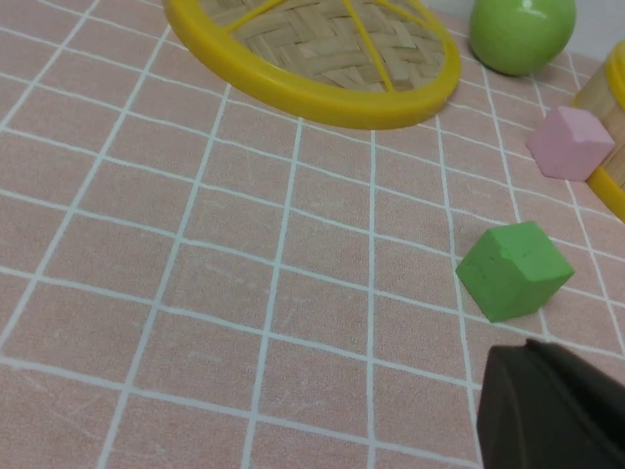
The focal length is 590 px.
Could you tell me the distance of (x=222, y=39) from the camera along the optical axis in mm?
341

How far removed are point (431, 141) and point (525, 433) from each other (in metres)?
0.310

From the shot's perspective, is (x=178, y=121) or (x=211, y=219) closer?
(x=211, y=219)

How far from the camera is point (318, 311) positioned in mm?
257

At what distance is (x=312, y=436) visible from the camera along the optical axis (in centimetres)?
21.6

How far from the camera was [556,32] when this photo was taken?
1.469 ft

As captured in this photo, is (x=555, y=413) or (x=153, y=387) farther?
(x=153, y=387)

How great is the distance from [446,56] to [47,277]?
0.318m

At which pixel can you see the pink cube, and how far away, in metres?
[569, 142], 0.384 metres

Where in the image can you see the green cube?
(512, 270)

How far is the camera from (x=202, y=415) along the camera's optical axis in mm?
207

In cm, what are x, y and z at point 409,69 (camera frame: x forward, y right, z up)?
(39.0, 6.4, 10.8)

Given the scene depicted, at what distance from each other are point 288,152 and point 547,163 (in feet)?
0.608

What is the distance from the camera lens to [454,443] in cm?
23.5

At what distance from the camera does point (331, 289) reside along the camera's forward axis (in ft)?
0.882

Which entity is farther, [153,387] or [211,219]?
[211,219]

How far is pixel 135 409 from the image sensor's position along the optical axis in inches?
7.90

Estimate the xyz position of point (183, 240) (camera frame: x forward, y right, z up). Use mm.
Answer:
(258, -57, -3)

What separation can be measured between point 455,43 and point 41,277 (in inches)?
15.28
